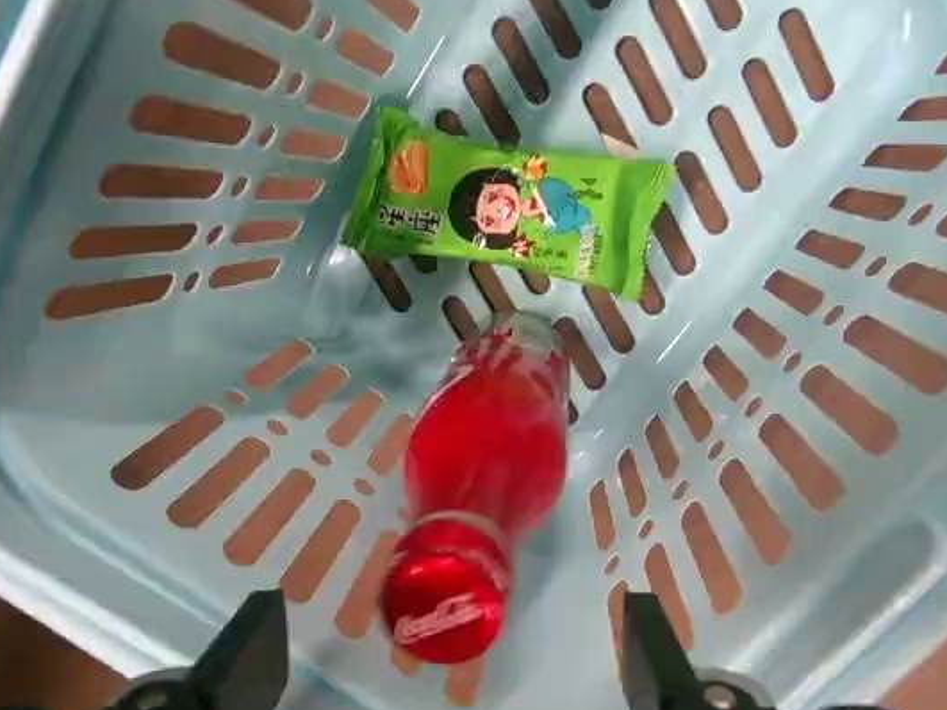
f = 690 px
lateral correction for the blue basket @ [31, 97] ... Left.
